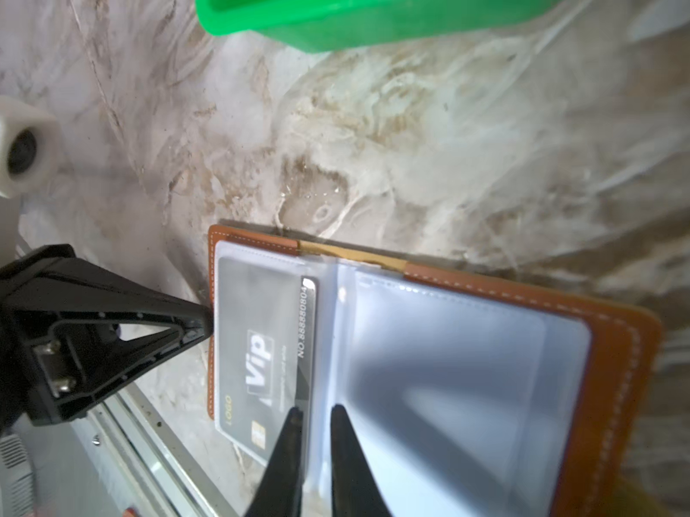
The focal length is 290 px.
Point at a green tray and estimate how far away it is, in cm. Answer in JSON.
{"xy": [338, 33], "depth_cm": 8.4}
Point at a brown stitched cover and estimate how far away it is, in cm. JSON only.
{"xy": [626, 331], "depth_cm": 6.8}
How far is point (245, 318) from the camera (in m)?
0.130
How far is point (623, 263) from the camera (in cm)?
7.0
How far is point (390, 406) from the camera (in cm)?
10.0
